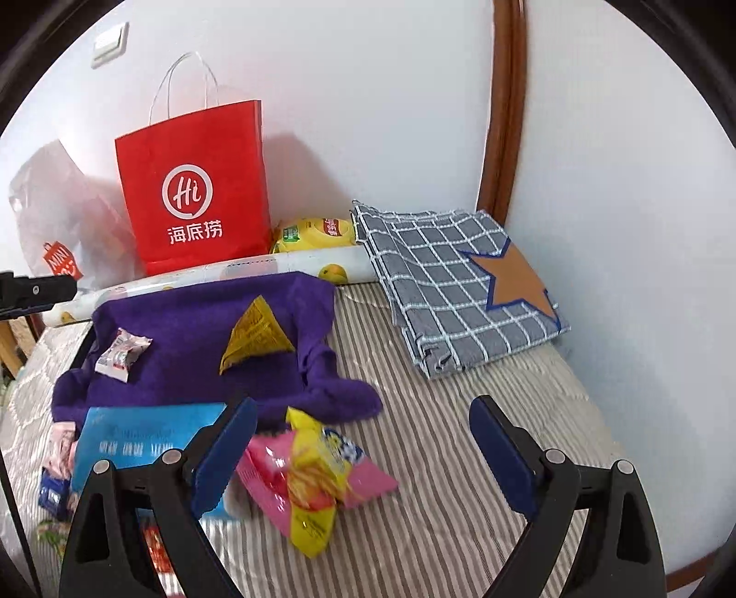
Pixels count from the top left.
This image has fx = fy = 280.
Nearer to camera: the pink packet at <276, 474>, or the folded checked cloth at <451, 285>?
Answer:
the pink packet
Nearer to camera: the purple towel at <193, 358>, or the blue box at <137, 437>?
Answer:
the blue box
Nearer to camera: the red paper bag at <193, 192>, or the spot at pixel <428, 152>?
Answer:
the red paper bag at <193, 192>
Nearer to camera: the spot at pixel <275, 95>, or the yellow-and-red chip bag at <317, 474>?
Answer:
the yellow-and-red chip bag at <317, 474>
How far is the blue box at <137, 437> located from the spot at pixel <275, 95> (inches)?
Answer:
20.3 in
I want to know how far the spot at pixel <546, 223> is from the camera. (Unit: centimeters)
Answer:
42.5 cm
